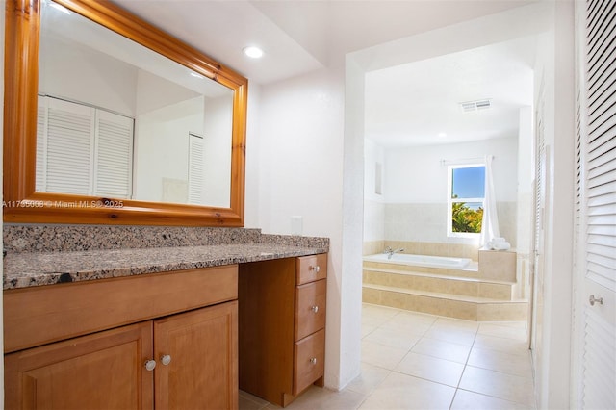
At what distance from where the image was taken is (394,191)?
5832mm

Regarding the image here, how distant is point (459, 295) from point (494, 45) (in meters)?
2.68

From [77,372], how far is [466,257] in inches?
205

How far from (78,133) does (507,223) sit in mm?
5322

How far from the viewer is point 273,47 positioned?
73.5 inches

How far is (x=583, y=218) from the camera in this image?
118cm

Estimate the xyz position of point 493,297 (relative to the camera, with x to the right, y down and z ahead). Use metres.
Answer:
(2.08, 1.04, 3.69)

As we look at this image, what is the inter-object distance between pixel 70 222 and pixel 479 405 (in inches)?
90.7

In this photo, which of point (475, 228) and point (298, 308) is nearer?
point (298, 308)

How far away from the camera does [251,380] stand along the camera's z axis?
6.42 feet

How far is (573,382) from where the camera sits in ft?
4.19

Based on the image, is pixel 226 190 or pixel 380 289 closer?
pixel 226 190

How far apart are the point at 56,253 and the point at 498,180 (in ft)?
17.7

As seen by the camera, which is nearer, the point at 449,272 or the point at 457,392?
the point at 457,392

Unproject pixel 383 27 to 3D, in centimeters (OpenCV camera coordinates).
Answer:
(43, -102, 189)

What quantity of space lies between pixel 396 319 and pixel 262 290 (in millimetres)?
2143

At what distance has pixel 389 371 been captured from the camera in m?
2.27

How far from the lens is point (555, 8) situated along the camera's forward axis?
1421mm

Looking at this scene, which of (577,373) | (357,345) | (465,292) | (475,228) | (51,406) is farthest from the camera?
(475,228)

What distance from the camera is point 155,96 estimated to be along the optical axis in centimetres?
175

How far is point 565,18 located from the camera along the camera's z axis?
4.53ft

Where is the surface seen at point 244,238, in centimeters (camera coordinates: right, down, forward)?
(-42, 22, 220)

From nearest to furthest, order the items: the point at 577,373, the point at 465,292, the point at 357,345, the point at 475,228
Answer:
the point at 577,373 → the point at 357,345 → the point at 465,292 → the point at 475,228
